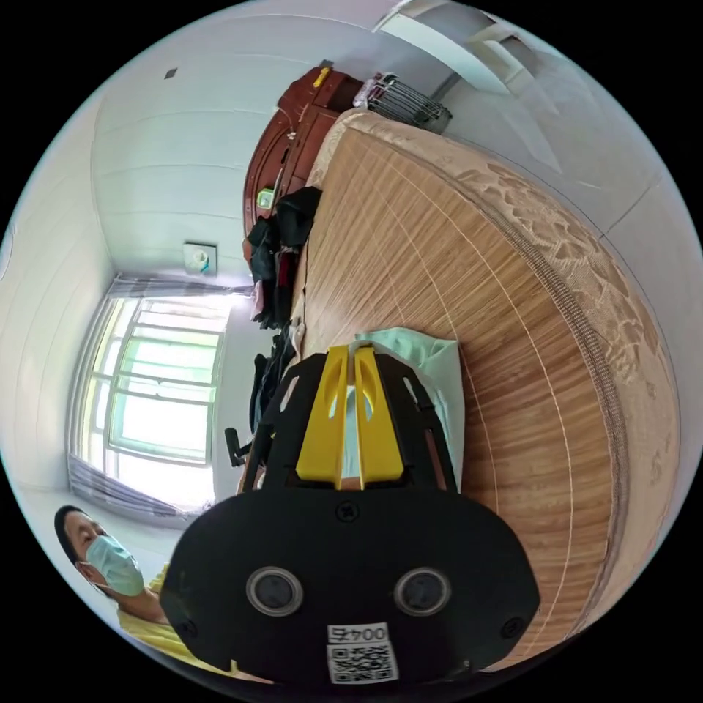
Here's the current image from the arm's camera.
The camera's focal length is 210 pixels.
The surface at <271, 241> sits 1.39m from the camera.
The distance between the camera and the surface at <498, 371> comes out to 0.16m.
Comparing how far the surface at <203, 421> and the surface at <514, 447> are from the camera, the farther is the surface at <203, 421>.
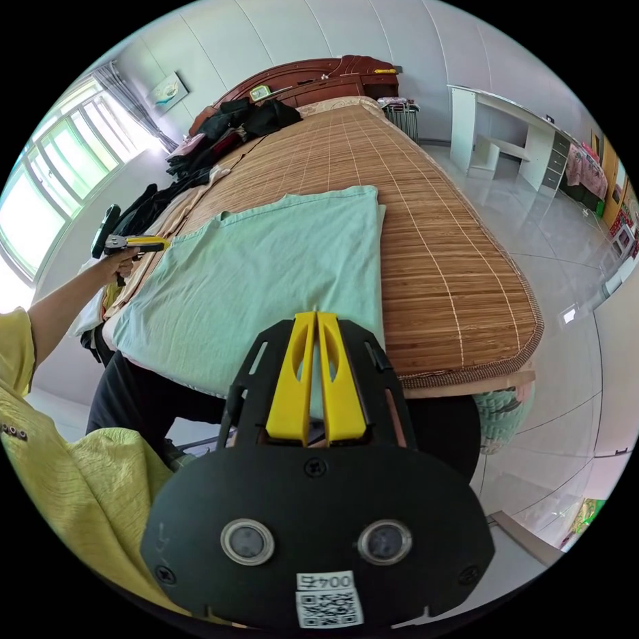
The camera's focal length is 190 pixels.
The surface at <226, 346> sits 0.21m from the camera.
The distance between the camera and the surface at <440, 361> comes out to 0.15m.
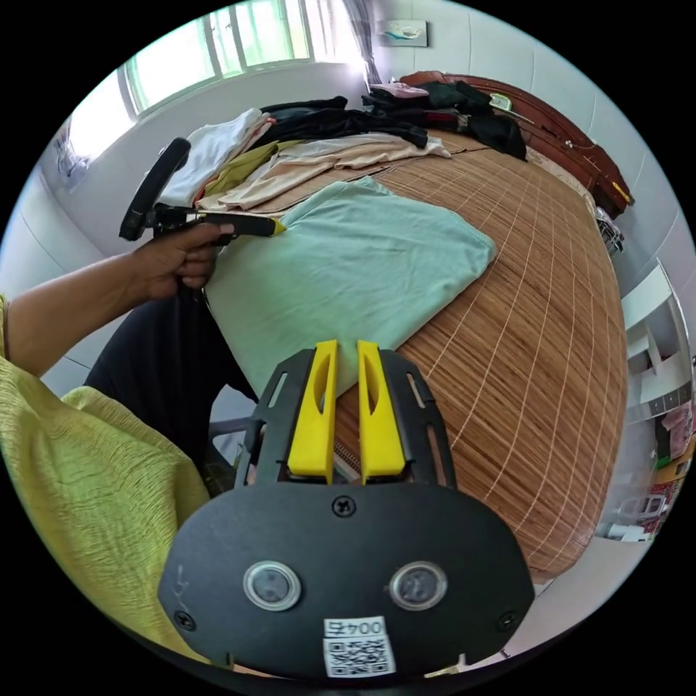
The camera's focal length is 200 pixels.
The surface at <489, 420> sits 0.18m from the camera.
The distance between the camera and the surface at <183, 422> comes out to 0.23m.
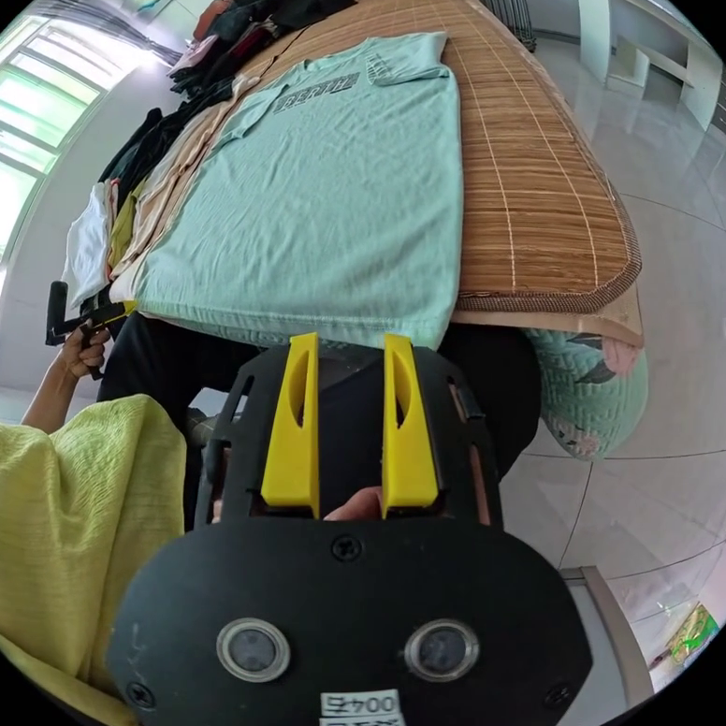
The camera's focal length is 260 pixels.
The surface at <459, 490> sits 0.06m from the camera.
The distance between the camera and the surface at <475, 144> comes out to 0.22m.
